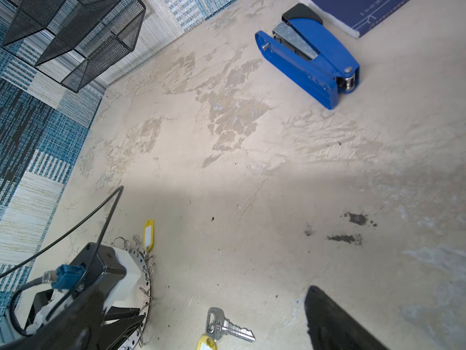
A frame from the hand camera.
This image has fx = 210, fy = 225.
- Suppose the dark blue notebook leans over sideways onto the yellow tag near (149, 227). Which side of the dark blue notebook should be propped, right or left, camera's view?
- Left
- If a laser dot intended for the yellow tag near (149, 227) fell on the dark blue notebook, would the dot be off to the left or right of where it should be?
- Right
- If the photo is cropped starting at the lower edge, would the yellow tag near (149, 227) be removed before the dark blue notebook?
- Yes
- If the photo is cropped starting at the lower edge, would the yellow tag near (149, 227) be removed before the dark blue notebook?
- Yes
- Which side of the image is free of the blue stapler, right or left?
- Left
